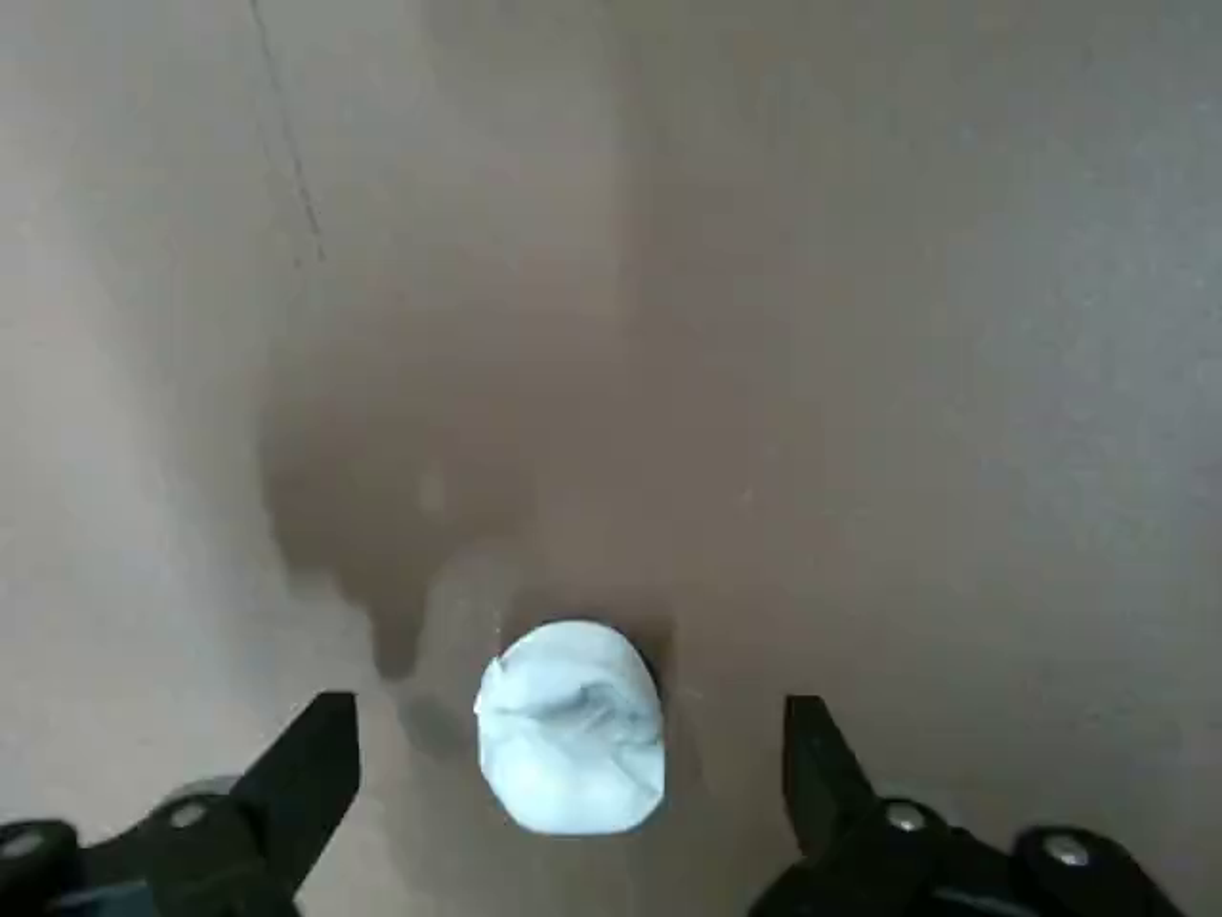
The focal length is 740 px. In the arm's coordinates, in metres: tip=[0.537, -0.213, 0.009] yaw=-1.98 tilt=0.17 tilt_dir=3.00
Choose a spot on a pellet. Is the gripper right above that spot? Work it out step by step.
Pellet: at (568, 755)
Spot straight below the gripper: (575, 709)
Error right in the picture ~ -0.001 m
Error up in the picture ~ -0.004 m
Picture right, in the arm's axes = (cos(yaw), sin(yaw)) = (cos(-1.98), sin(-1.98)) = (-0.398, -0.917)
Picture up, in the arm's axes = (-sin(yaw), cos(yaw)) = (0.917, -0.398)
Move = error right * picture right + error up * picture up = -0.001 * (-0.398, -0.917) + (-0.004) * (0.917, -0.398) = (-0.003, 0.003) m
Goal = tip + move = (0.537, -0.213) + (-0.003, 0.003) = (0.534, -0.210) m
Distance to move = sqrt((-0.003)**2 + 0.003**2) = 0.004 m
Lined up (within 0.02 m)? 0.004 < 0.02, so yes
